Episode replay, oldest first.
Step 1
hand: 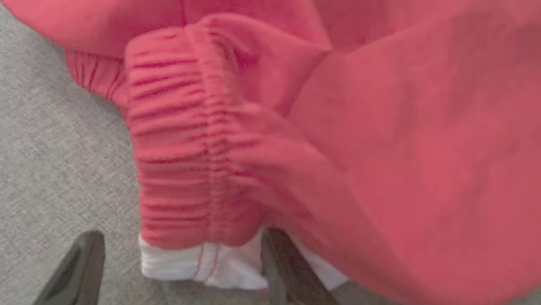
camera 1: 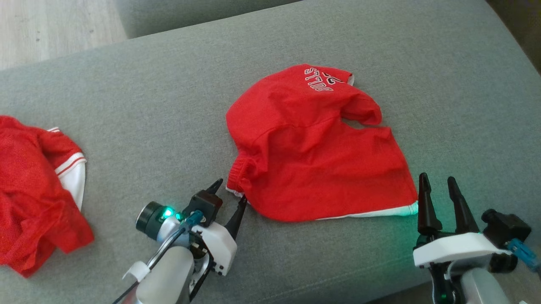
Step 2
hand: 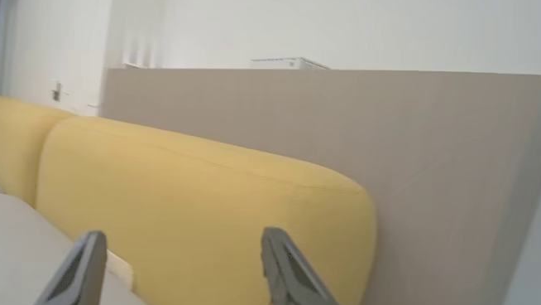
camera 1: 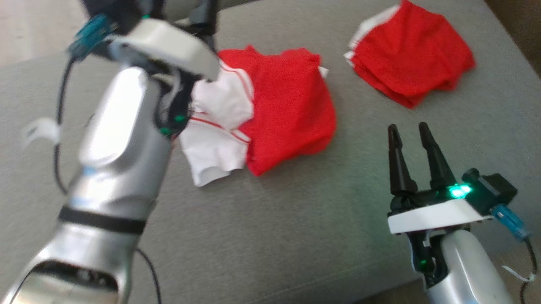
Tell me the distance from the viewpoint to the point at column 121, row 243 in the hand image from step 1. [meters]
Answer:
0.108
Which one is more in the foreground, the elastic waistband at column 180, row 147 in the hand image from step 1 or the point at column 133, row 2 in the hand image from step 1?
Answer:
elastic waistband at column 180, row 147 in the hand image from step 1
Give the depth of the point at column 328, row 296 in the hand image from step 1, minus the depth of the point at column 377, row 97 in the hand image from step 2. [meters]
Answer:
-0.827
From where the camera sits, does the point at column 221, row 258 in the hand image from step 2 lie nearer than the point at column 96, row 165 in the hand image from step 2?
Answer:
Yes
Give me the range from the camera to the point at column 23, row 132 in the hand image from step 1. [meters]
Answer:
0.130
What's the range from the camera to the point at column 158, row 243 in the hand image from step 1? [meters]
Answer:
0.090
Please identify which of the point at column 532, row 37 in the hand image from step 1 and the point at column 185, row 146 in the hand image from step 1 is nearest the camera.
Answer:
point at column 185, row 146 in the hand image from step 1
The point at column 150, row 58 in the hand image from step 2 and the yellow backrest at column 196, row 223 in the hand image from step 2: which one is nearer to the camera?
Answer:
yellow backrest at column 196, row 223 in the hand image from step 2
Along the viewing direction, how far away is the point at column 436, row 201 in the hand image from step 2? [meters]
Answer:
0.809
